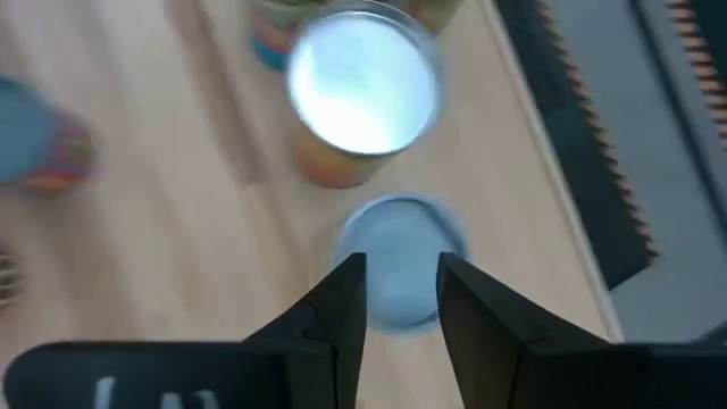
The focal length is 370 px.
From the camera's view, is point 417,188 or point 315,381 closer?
point 315,381

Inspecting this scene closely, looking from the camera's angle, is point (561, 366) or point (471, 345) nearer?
point (561, 366)

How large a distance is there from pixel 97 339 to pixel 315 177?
184 mm

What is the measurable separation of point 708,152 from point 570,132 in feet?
2.209

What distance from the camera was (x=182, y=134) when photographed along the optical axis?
0.265 meters

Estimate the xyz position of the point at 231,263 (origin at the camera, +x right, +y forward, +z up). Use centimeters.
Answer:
(-9.9, 26.5, -4.0)

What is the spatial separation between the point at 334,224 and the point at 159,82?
0.549 feet

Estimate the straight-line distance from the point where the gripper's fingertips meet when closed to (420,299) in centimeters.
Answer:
6.4

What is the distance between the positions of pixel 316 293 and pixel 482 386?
0.038 m

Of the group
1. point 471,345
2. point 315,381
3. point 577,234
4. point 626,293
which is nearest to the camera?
point 315,381

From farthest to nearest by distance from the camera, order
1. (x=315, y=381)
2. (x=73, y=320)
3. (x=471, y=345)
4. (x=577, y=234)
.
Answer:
(x=577, y=234), (x=73, y=320), (x=471, y=345), (x=315, y=381)

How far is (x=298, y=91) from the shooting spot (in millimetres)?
139

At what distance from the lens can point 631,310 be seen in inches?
50.61

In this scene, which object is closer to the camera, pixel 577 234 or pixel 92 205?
pixel 92 205

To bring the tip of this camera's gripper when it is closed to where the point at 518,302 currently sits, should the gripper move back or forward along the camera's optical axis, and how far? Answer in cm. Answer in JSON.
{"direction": "back", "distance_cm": 3.7}

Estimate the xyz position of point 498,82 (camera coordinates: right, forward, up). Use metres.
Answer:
(0.097, 0.273, 0.093)

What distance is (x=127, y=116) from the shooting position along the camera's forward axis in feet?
0.848

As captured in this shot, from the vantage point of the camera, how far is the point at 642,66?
1413mm

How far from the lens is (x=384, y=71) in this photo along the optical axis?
14.7 centimetres

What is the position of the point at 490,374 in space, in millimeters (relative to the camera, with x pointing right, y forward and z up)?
(23, 69, -31)

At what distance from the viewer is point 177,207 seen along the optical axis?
0.260 meters

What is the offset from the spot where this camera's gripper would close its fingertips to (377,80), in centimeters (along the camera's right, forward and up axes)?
(-0.7, 3.7, 6.9)

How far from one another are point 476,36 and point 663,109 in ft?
5.223

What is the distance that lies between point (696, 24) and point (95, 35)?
2095mm

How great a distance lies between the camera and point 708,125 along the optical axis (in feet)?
4.819

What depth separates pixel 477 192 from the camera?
26.2 centimetres

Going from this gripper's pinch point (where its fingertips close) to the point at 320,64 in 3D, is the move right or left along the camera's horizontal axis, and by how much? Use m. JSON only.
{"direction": "left", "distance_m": 0.029}
